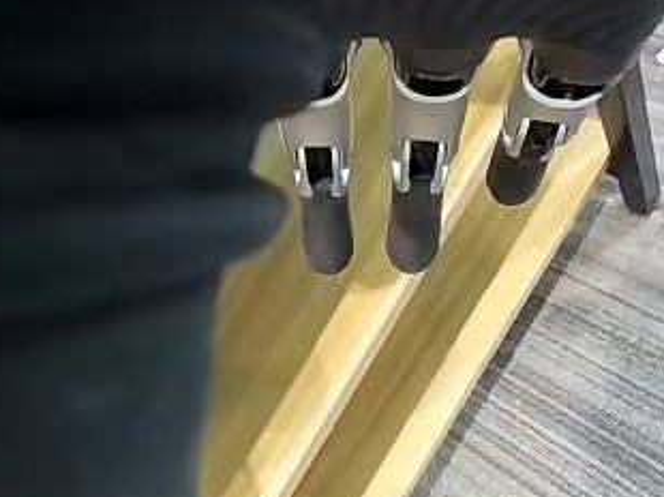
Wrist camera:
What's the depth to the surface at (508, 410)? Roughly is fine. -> 0.55 m
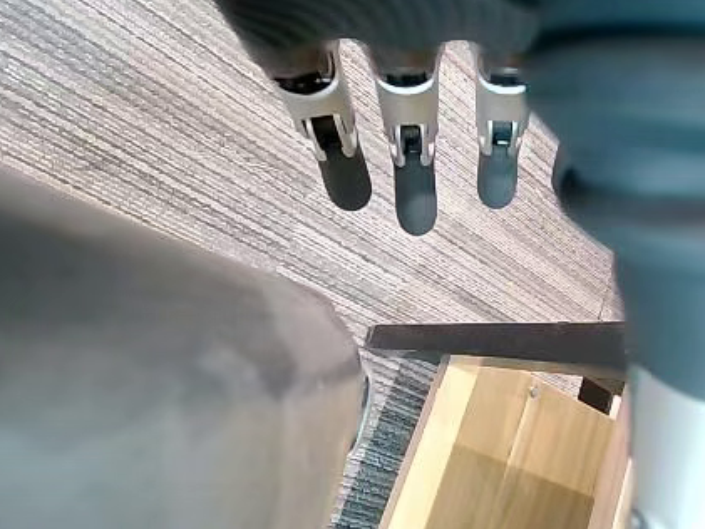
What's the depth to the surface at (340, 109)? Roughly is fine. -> 0.14 m
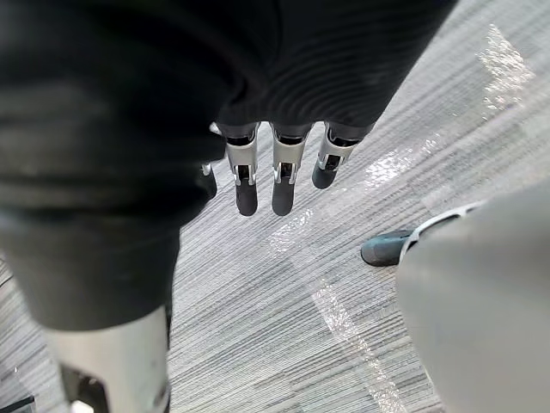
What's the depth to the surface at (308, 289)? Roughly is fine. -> 0.57 m
